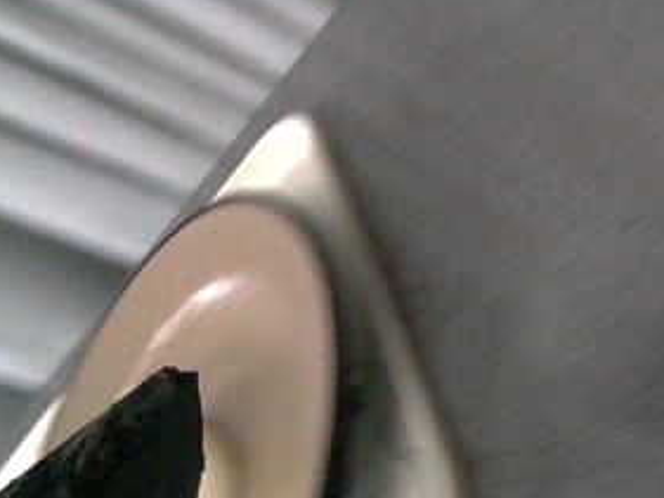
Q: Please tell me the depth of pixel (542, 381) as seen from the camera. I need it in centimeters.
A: 29.0 cm
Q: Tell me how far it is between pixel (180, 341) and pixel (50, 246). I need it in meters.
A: 0.173 m
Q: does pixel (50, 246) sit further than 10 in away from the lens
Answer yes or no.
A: Yes
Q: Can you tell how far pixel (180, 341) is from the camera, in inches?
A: 17.3 in
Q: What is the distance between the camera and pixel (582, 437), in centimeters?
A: 27.0 cm
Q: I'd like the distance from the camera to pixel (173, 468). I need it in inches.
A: 3.8 in
